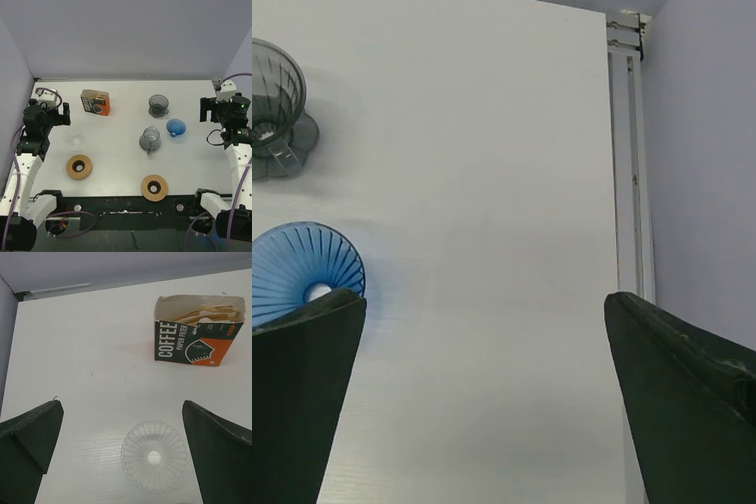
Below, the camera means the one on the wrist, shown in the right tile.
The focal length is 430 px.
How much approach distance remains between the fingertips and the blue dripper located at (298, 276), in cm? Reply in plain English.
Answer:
In the gripper's forward direction, the gap from the tips to the blue dripper located at (298, 276) measures 12.9 cm.
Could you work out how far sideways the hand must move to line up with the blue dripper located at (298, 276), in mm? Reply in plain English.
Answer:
The side-to-side move that centers the gripper on the blue dripper located at (298, 276) is 164 mm to the left.
